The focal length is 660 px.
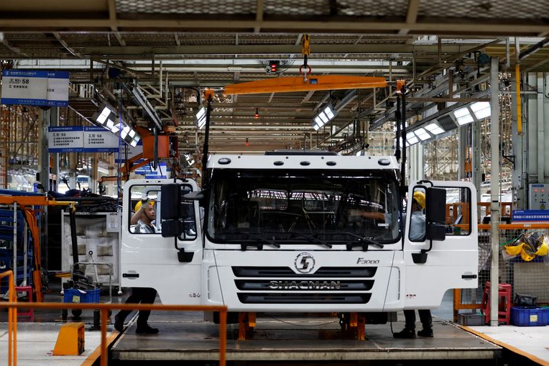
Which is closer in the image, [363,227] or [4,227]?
[363,227]

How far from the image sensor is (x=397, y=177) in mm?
8223

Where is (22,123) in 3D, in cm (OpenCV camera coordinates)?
(-1118, -265, 2961)

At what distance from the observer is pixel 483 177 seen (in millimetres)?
18083

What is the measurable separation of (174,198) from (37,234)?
222 inches

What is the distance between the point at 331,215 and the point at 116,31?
3.52m

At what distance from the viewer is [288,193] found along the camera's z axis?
8108 mm

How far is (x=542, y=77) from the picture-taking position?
16365mm

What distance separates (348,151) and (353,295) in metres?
14.8

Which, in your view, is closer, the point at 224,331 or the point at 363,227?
the point at 224,331

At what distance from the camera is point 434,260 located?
26.9 ft

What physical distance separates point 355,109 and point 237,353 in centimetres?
1330

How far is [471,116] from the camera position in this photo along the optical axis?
45.7ft

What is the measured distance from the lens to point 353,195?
816 centimetres

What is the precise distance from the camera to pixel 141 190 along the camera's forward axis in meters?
21.4

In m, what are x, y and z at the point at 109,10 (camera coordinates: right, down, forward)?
(-1.33, -1.39, 5.36)

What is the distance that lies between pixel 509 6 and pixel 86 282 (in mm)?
8343

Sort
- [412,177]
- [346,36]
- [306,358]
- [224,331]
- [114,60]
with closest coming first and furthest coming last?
[224,331] < [306,358] < [346,36] < [114,60] < [412,177]

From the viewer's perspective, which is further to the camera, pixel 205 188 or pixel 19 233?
pixel 19 233

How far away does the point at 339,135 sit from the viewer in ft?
83.1

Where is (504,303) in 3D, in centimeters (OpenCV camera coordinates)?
(377, 197, 1087)

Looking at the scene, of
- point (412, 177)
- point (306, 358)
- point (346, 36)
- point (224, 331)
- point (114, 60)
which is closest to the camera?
point (224, 331)

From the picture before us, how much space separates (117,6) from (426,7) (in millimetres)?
2572
